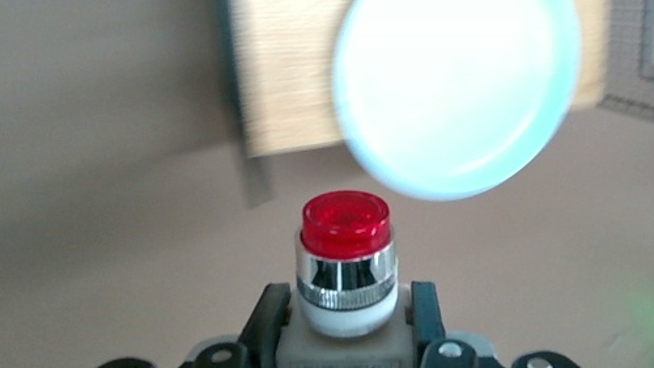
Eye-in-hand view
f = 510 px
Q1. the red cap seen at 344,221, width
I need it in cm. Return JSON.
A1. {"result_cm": 2.2}

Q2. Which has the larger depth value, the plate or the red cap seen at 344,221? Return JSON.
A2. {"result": "plate"}

